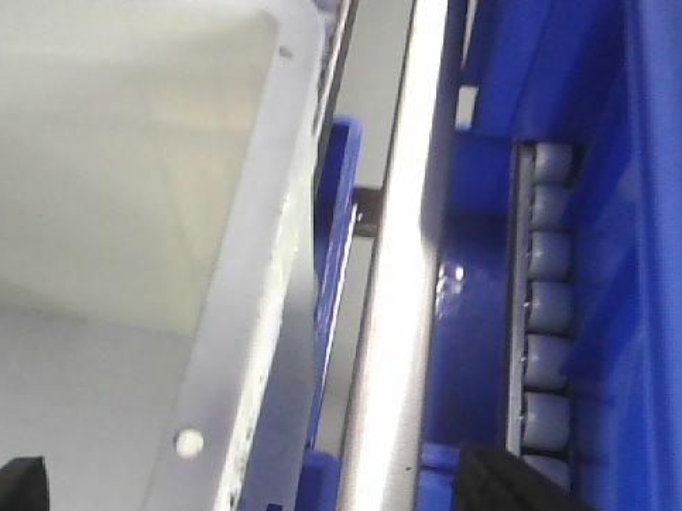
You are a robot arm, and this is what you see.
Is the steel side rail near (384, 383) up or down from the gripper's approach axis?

down

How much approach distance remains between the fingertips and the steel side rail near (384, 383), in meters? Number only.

0.226

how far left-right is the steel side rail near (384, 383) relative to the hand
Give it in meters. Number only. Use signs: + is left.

-0.070

